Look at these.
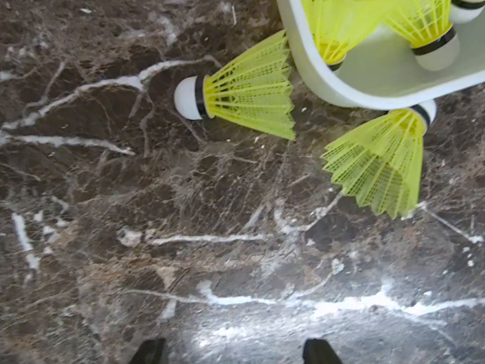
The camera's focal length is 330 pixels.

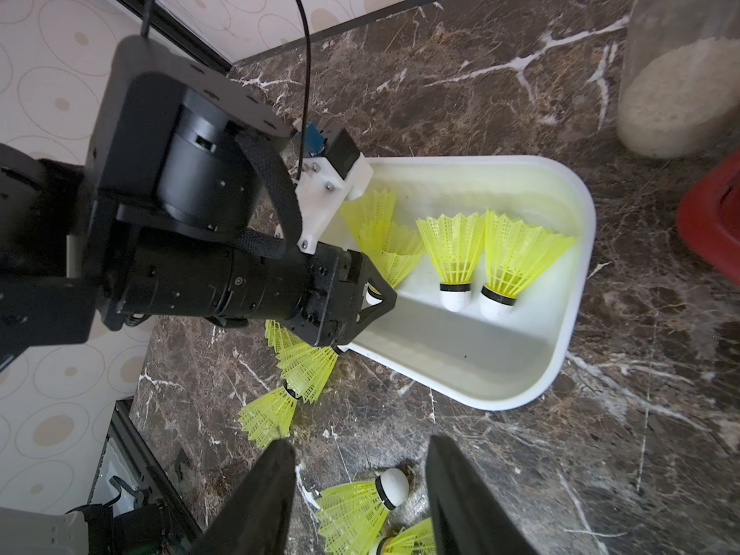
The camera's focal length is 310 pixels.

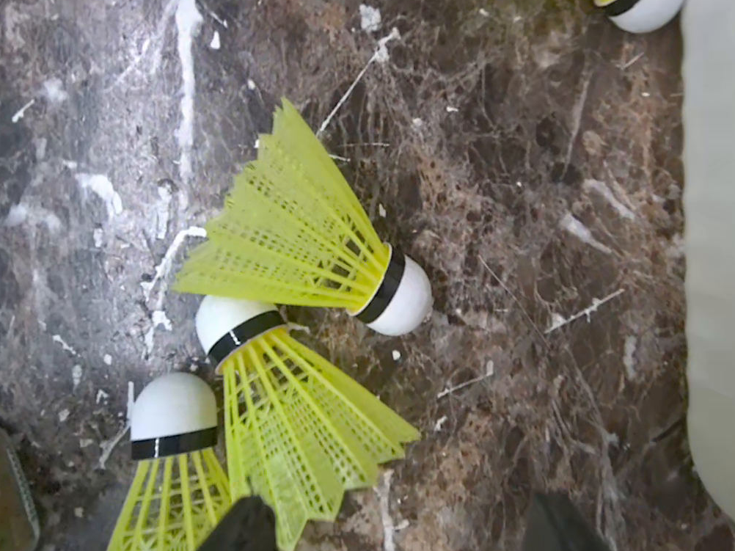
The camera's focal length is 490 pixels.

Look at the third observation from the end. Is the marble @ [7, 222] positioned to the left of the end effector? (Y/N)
Y.

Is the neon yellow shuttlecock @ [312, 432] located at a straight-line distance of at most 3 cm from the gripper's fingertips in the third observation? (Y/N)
N.

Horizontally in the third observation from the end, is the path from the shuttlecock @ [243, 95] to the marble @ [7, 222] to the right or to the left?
left

